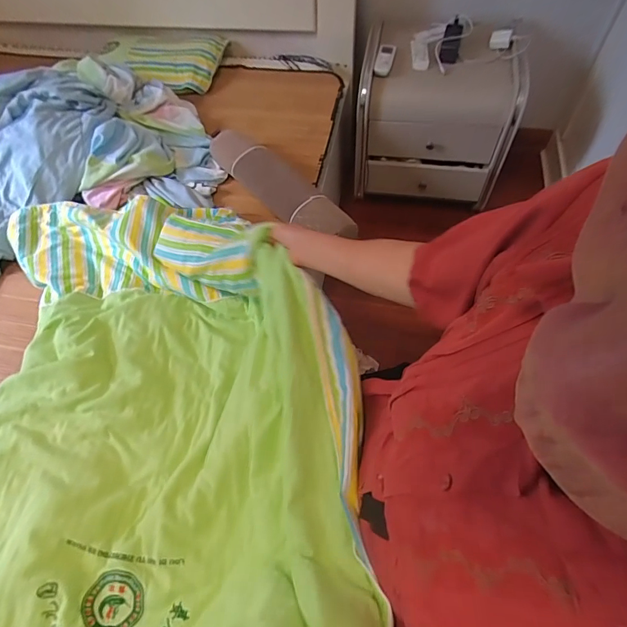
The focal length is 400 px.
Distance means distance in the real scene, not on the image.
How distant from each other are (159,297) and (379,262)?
0.49 meters

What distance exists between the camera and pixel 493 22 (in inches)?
48.82

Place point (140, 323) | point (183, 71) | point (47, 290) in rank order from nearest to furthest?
1. point (140, 323)
2. point (47, 290)
3. point (183, 71)

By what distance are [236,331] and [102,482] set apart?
0.35 meters

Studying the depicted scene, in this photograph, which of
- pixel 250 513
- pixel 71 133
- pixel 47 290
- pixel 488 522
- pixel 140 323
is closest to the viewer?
pixel 488 522

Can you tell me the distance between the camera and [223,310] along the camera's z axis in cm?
84.0

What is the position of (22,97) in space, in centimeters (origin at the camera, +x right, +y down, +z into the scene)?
(-77.2, -57.4, 107.0)

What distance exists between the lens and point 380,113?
1280 millimetres

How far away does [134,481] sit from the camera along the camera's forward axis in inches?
27.20

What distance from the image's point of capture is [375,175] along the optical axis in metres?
1.43

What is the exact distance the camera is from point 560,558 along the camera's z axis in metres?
0.23

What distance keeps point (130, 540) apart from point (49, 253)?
0.65 meters

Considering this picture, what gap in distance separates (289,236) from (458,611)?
0.52 metres

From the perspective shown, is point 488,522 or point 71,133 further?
point 71,133

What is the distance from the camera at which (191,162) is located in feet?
3.62

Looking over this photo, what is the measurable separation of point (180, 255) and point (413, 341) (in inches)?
28.96

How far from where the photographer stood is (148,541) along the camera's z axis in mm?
627

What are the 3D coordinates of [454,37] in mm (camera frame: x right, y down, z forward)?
(432, -845, 1236)

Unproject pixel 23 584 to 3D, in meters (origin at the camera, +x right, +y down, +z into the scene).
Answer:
(-0.417, 0.390, 0.581)

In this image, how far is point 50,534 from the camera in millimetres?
611

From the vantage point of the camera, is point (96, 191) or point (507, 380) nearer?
point (507, 380)
